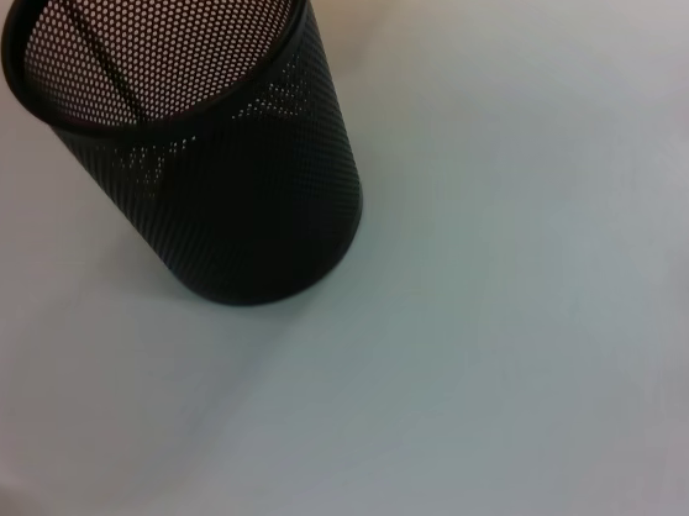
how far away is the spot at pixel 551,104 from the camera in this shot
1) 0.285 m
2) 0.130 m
1

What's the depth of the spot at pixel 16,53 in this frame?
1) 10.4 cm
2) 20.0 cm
2

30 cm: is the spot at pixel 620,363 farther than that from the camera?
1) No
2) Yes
1

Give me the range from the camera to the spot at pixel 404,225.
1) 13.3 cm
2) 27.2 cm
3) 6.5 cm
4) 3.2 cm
2

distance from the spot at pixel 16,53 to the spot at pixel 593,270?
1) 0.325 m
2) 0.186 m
2

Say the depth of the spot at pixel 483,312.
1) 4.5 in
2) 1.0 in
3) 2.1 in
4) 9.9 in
4

